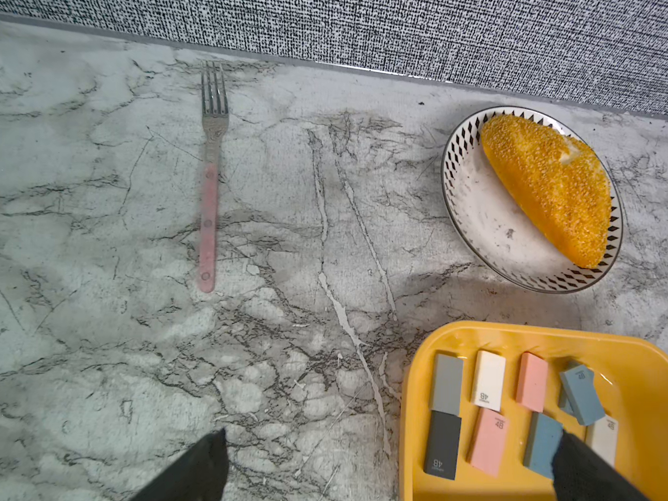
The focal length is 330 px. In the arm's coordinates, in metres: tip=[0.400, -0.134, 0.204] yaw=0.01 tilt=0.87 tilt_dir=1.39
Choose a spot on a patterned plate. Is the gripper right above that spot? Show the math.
Patterned plate: at (500, 234)
Where the gripper would land: (331, 419)
Gap right in the picture ≈ 0.166 m
Gap up in the picture ≈ 0.164 m
Picture right, in the arm's axes = (cos(yaw), sin(yaw)) = (cos(0.01), sin(0.01)) = (1.000, 0.010)
Picture up, in the arm's axes = (-sin(yaw), cos(yaw)) = (-0.010, 1.000)
Move = gap right × picture right + gap up × picture up = 0.166 × (1.000, 0.010) + 0.164 × (-0.010, 1.000) = (0.164, 0.166) m
New position = tip + move = (0.400, -0.134) + (0.164, 0.166) = (0.564, 0.032) m
Length of the move = √(0.164² + 0.166²) = 0.233 m
Lined up (within 0.02 m)? 0.233 ≥ 0.02, so no
